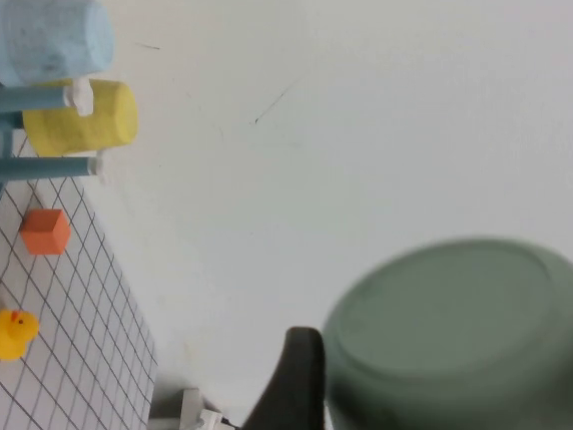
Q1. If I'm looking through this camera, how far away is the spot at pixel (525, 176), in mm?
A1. 759 mm

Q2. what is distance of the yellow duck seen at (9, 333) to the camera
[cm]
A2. 56.2 cm

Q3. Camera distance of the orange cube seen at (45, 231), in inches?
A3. 25.0 in

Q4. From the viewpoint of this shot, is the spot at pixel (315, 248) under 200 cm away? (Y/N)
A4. Y

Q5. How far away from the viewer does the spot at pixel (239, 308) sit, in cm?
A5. 96.4 cm

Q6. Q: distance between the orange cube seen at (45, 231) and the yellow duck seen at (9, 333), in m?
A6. 0.117 m

